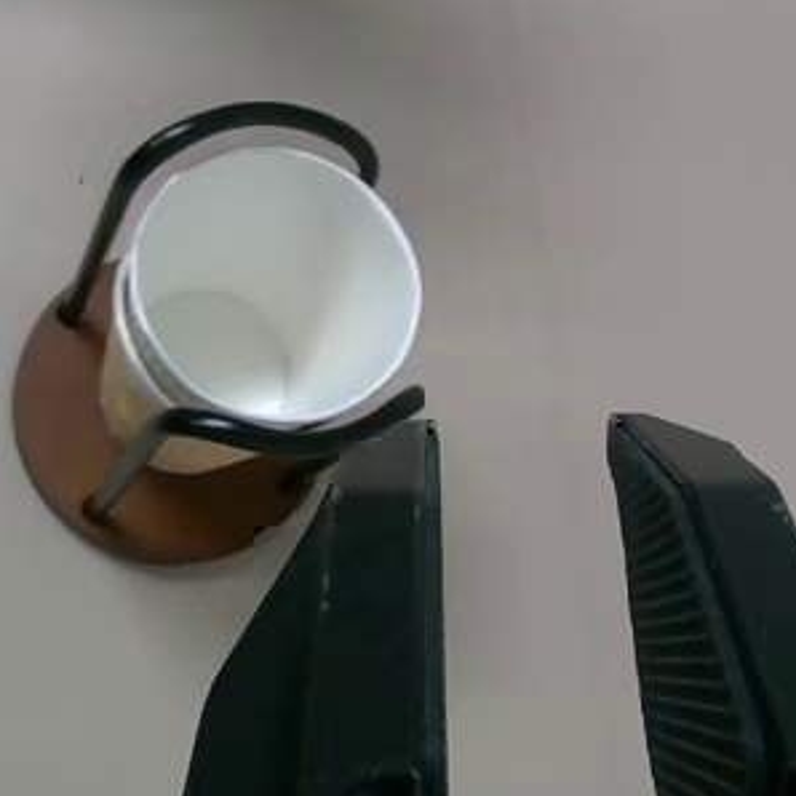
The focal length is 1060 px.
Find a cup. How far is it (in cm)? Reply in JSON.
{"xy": [268, 297], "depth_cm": 33.6}
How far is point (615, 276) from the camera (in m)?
0.447
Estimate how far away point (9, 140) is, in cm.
35.5
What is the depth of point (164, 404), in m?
0.258
